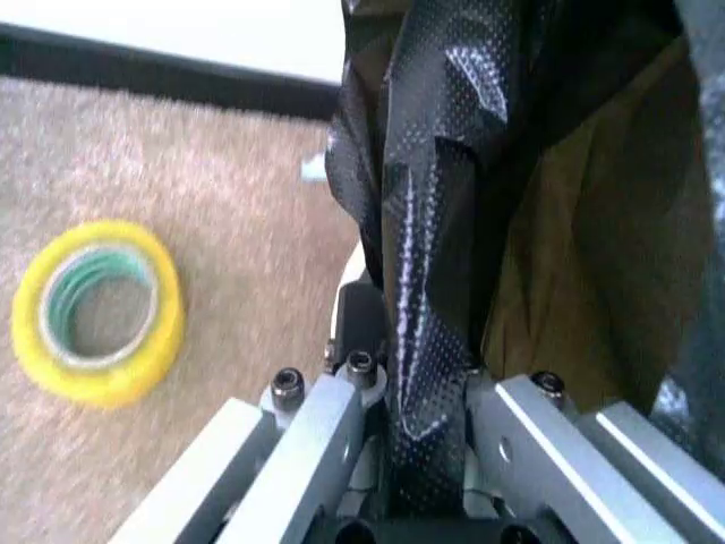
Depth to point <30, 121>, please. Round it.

37 cm.

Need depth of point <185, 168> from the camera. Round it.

40 cm.

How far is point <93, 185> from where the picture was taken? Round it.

37 cm.

